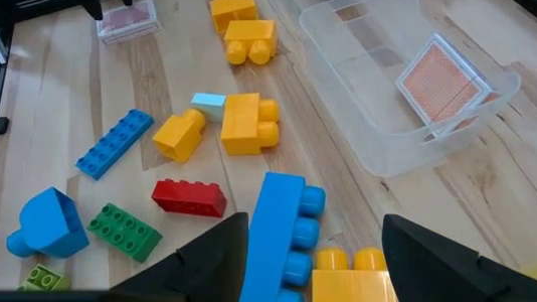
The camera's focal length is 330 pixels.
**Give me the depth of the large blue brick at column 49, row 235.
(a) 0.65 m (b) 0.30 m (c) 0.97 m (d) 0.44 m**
b

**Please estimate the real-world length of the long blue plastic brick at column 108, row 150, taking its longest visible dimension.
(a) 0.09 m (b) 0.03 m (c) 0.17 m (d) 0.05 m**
a

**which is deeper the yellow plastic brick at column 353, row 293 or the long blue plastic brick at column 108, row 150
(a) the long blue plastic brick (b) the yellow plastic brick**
a

